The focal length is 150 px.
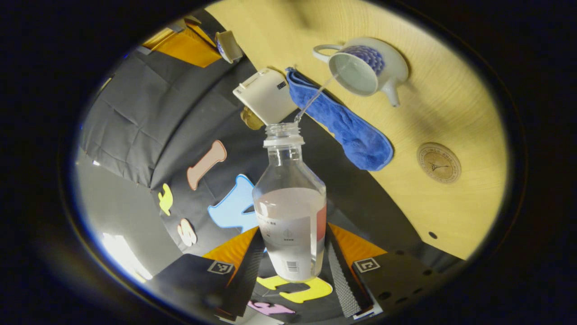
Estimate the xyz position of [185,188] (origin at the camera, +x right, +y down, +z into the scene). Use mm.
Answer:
(-605, 161, 680)

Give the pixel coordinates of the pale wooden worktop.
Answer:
[451, 103]

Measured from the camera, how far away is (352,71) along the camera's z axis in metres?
0.12

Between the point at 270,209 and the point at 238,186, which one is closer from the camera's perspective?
the point at 270,209

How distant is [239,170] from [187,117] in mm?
419

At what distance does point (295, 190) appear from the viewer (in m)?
0.10

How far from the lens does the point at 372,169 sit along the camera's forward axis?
0.33 meters

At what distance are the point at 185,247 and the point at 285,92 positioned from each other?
1.18 m

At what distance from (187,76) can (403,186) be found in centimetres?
97.8

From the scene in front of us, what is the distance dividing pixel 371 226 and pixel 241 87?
2.422 feet

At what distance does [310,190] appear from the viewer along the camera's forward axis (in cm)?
10.2

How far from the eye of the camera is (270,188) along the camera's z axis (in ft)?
0.34

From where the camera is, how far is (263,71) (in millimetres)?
404

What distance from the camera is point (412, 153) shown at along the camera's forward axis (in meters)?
0.20

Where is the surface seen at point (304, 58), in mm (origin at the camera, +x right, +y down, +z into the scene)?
(36, -267, 237)

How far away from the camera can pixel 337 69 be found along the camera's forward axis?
0.13m

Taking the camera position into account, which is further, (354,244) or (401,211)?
(401,211)

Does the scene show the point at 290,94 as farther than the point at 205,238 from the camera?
No
